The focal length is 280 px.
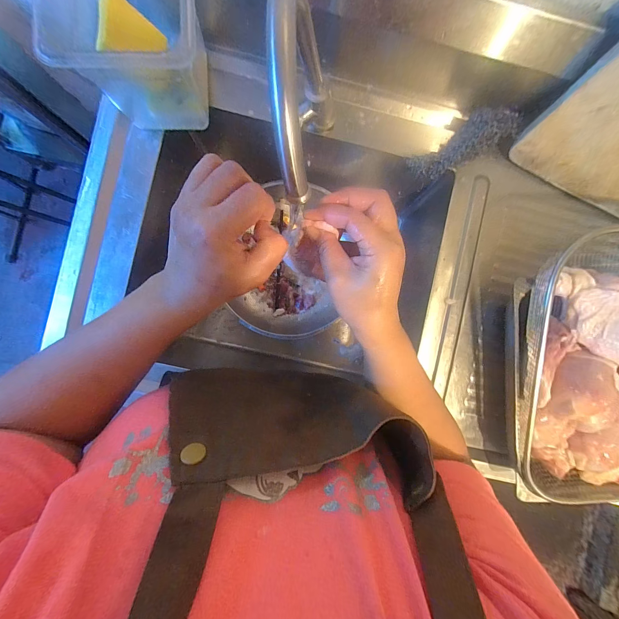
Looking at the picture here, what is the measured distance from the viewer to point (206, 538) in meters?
0.147

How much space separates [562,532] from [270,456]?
198.6cm

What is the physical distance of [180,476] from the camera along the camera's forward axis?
173 mm

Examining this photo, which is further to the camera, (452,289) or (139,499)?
(452,289)

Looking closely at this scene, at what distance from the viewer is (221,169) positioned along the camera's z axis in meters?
0.203

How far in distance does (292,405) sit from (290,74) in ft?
0.789

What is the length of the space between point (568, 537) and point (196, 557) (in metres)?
2.034

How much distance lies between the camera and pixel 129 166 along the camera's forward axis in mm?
423

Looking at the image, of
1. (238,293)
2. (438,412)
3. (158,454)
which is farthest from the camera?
(438,412)

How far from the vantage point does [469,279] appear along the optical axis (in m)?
0.449

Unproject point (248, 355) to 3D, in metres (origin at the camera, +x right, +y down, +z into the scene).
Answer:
(-0.138, 0.106, 0.632)

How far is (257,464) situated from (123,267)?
0.386m

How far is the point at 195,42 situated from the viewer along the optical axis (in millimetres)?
359

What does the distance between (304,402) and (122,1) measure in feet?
1.699

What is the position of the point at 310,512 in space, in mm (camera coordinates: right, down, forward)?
(1, 135, 184)

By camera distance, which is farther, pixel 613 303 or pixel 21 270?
pixel 21 270

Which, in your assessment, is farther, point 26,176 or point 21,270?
point 21,270

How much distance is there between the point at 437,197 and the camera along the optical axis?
0.492 metres

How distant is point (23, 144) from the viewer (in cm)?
104.3

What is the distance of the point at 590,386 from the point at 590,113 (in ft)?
1.137

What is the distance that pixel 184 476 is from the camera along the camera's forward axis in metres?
0.173

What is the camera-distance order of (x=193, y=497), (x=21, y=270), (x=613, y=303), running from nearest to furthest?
1. (x=193, y=497)
2. (x=613, y=303)
3. (x=21, y=270)

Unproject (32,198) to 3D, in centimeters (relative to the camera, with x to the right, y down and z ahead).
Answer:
(-117.8, -47.2, 118.0)
